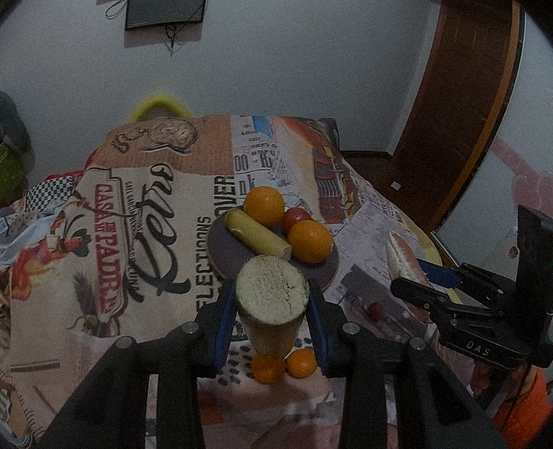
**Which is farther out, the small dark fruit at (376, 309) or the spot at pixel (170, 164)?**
spot at pixel (170, 164)

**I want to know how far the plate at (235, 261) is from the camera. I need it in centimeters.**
29.8

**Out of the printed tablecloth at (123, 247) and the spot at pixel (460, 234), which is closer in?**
printed tablecloth at (123, 247)

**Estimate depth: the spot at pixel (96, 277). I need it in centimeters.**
22.4

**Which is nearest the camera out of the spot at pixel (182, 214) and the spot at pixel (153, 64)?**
spot at pixel (182, 214)

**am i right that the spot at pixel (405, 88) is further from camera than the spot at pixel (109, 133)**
Yes

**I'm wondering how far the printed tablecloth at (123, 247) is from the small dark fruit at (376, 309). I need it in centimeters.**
37.8

